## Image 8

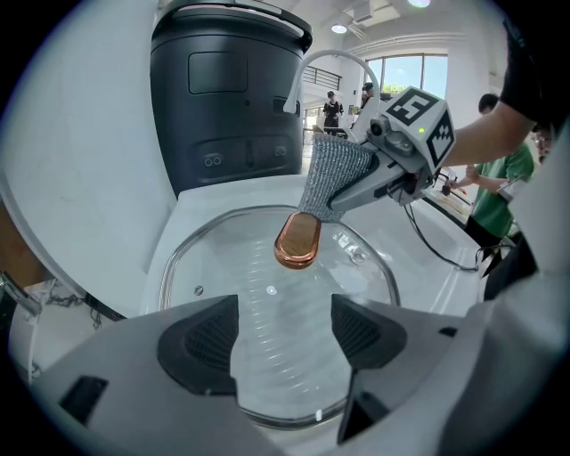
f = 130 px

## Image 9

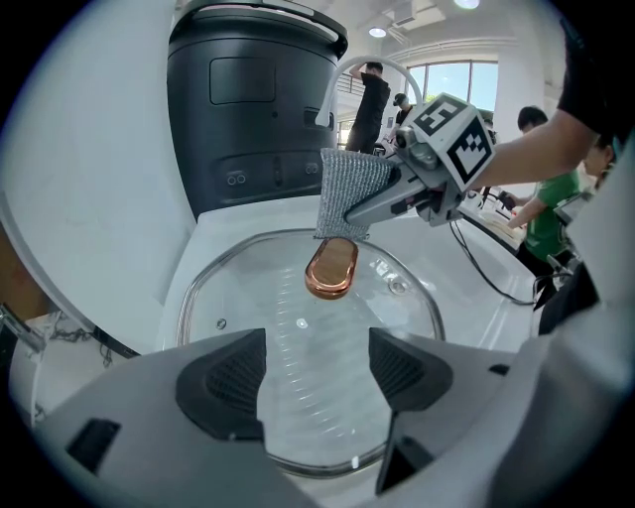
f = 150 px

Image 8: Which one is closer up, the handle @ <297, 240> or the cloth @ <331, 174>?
handle
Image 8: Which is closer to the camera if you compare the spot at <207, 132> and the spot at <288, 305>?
spot at <288, 305>
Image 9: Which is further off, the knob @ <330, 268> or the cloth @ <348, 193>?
cloth
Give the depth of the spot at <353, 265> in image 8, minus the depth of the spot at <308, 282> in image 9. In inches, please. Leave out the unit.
4.1
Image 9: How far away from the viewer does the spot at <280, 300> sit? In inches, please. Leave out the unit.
7.8
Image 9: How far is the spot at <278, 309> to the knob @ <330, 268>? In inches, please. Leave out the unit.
4.5
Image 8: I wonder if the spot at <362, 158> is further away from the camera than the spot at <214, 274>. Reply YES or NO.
NO
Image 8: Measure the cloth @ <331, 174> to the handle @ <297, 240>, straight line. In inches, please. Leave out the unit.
3.8
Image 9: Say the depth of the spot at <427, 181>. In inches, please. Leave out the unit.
5.1
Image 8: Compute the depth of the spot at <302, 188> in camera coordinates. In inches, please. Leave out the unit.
14.3
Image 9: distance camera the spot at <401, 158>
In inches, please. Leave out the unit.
6.3
